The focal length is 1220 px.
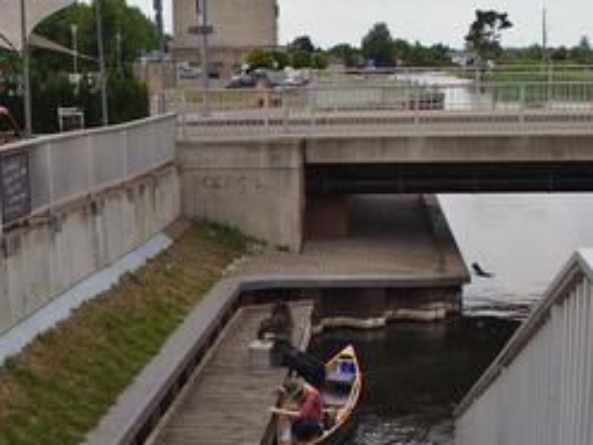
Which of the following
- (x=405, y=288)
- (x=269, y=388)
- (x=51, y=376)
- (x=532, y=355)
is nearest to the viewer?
(x=532, y=355)

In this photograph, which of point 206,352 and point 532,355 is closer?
point 532,355

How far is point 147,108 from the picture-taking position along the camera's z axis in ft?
107

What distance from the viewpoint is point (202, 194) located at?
3001 centimetres

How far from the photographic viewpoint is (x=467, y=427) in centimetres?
904

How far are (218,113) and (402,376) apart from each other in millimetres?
11651

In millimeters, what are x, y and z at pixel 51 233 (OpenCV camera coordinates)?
(-3363, 141, 16600)

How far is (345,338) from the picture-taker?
88.9 feet

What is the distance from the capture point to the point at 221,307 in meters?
22.6

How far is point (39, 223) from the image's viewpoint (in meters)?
16.1

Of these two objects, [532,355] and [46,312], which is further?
[46,312]

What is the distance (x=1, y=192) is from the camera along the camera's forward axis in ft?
47.2

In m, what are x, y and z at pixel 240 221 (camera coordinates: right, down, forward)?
(-1.39, -0.03, 30.27)

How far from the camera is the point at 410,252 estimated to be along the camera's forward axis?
3246cm

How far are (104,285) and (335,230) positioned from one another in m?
15.7

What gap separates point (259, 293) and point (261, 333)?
16.1ft

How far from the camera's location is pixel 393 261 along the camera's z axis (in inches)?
1213

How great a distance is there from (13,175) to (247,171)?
15286mm

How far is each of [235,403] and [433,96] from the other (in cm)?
1485

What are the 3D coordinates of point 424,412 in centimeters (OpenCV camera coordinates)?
(228, 341, 2216)

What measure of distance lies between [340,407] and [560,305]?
564 inches

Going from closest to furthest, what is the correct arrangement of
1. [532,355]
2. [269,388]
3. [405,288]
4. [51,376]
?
[532,355] < [51,376] < [269,388] < [405,288]

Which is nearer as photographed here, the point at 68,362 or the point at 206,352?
the point at 68,362
